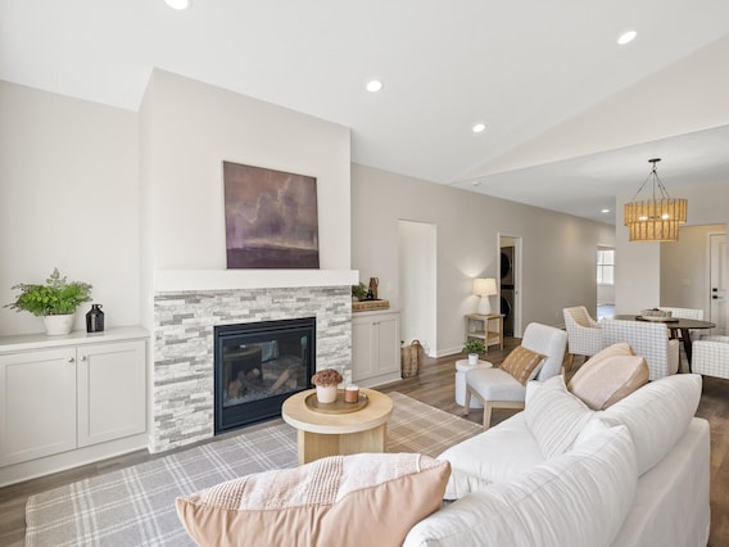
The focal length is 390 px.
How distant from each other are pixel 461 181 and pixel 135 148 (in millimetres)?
4245

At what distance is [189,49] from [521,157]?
4.01 m

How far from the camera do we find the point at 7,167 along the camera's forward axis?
2961 mm

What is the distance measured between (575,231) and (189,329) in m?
8.74

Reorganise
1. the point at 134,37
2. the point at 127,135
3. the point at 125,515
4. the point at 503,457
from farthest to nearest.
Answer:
the point at 127,135 → the point at 134,37 → the point at 125,515 → the point at 503,457

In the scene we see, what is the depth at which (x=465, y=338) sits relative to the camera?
6.50 m

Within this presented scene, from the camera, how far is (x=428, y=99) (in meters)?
3.88

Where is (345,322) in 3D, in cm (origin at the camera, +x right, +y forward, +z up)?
(-19, 412, -52)

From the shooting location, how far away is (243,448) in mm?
3043

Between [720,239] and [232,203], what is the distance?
8.31 meters

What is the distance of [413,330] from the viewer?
21.1 feet

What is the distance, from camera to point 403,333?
6.51 m

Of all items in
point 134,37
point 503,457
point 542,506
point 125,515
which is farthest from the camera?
point 134,37

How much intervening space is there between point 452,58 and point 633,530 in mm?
3420

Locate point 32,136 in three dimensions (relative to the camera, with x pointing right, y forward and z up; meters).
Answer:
(-2.56, 3.05, 1.06)

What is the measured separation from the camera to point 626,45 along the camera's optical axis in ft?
11.5

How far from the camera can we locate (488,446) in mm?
1933

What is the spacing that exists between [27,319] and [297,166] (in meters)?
2.47

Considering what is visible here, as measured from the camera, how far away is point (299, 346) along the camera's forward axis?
12.4 feet

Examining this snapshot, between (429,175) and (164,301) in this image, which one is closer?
(164,301)

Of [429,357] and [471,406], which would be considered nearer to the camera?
[471,406]

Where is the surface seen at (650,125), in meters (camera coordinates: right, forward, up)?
(2.94, 3.98, 1.53)

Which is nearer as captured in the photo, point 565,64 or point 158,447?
point 158,447
